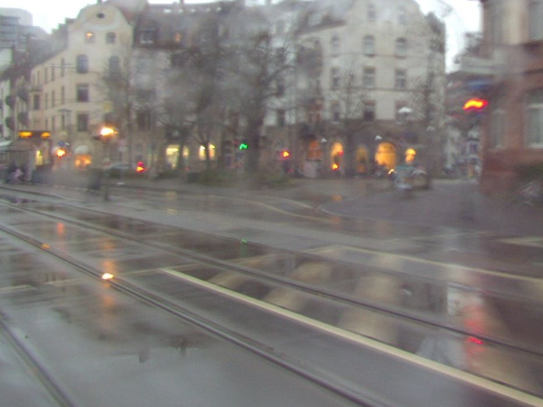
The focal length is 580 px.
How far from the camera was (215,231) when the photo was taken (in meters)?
12.6

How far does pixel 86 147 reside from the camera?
243ft

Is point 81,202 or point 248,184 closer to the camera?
point 81,202

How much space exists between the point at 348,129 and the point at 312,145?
46.8 ft

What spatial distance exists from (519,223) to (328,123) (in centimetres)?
4902

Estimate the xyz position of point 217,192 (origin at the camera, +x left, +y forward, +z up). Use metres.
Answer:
(2.64, 30.88, 0.61)

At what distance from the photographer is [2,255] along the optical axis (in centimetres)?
1007

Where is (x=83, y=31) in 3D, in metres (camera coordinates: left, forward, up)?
(22.14, 73.58, 20.24)

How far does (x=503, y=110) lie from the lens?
21.1 m

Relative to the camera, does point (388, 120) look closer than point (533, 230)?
No

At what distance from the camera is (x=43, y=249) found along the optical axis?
10795 millimetres

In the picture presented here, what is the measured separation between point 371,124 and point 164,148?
2693cm

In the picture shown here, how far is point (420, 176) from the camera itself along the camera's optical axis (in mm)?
27158

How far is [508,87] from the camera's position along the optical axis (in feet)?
65.8

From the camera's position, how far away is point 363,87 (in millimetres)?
59026

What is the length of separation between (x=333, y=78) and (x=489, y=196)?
117ft

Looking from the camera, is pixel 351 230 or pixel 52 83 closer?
pixel 351 230

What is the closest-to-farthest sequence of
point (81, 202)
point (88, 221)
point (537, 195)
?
point (88, 221) < point (537, 195) < point (81, 202)

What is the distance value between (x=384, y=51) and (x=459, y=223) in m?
48.7

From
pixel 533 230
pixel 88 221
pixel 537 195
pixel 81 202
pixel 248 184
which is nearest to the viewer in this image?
pixel 533 230

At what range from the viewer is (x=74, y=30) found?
73.5 meters

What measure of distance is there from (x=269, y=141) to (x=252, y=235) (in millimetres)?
56446

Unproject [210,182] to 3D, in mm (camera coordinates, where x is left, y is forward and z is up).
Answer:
(3625, 37269, 1304)
